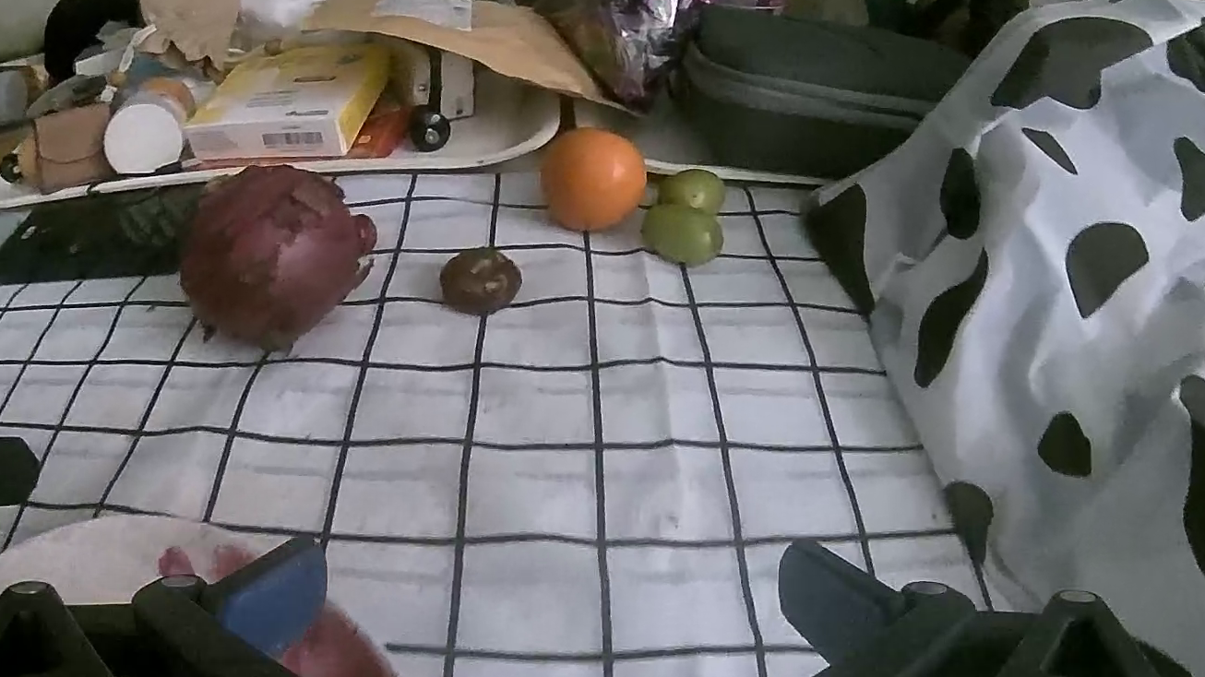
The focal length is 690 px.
Does the small brown rough-skinned round fruit at (479,282) have a width above 60 millimetres?
No.
Which direction on screen, down or up, brings the shallow white oval tray at (515,120) to the small brown rough-skinned round fruit at (479,282)?
Down.
